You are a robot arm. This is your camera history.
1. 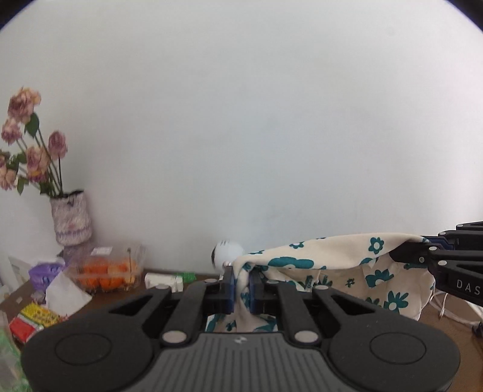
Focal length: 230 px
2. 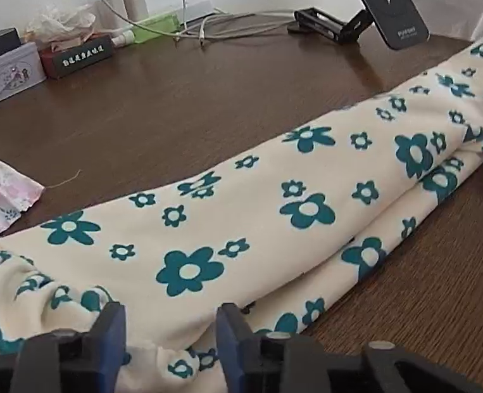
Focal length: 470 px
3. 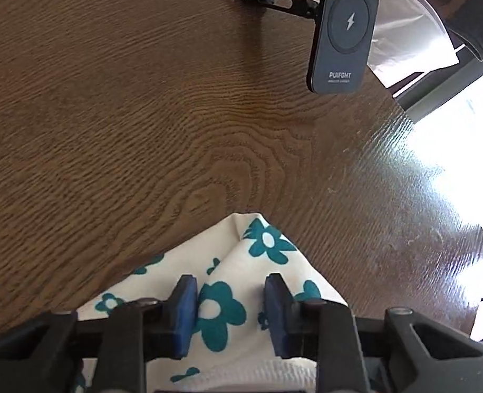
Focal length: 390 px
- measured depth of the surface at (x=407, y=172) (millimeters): 345
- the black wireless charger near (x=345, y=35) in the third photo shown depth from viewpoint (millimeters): 263
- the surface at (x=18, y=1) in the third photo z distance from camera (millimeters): 205
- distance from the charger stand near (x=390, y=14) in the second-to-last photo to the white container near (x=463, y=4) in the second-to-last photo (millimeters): 429
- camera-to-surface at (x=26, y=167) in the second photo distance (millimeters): 405
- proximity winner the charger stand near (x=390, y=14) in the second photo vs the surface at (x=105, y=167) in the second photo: surface at (x=105, y=167) in the second photo
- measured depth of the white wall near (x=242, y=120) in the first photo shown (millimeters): 501
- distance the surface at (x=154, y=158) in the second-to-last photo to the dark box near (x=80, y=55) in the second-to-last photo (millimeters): 386
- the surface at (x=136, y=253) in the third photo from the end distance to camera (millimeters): 567
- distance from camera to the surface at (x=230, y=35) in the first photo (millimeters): 426
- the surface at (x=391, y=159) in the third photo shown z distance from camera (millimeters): 338
